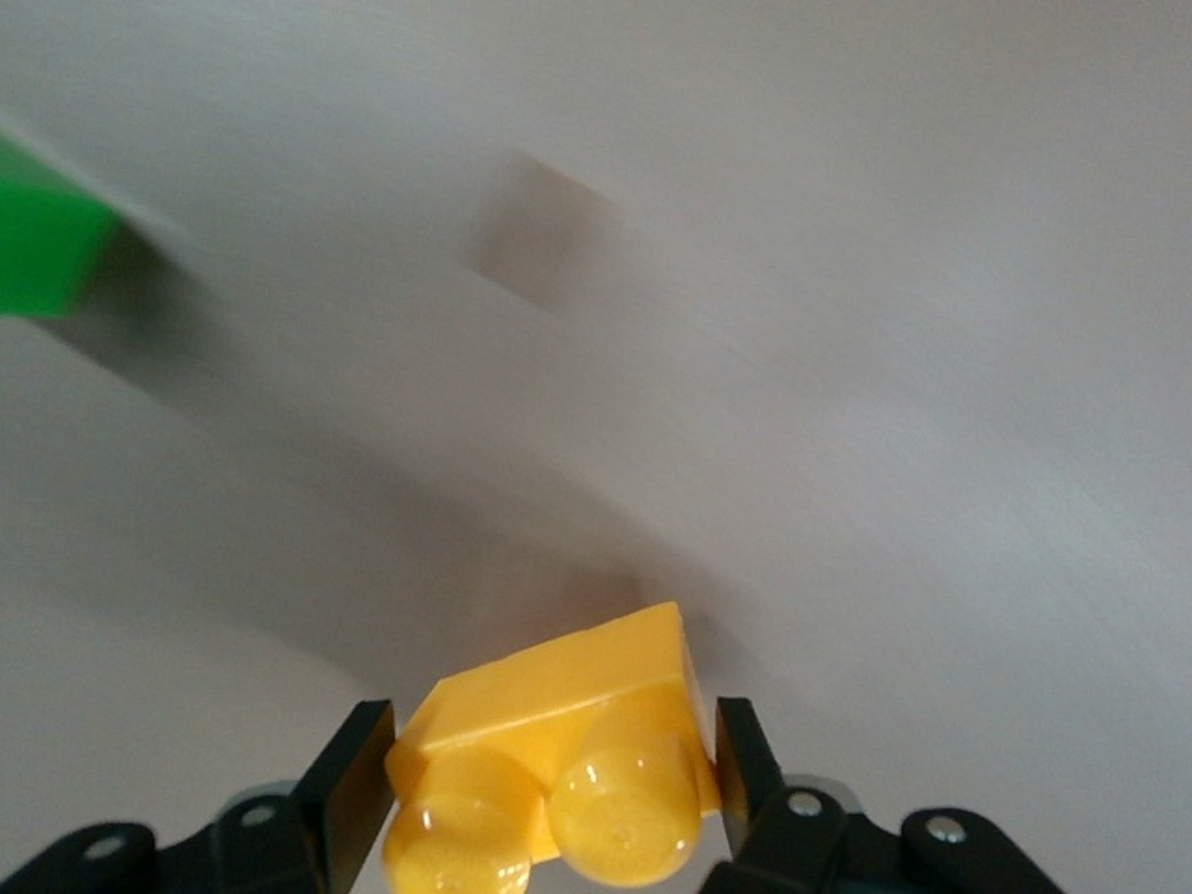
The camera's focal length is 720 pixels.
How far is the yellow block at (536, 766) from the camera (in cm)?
14.0
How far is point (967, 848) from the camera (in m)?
0.098
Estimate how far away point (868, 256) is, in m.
0.176
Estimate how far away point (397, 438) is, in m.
0.184
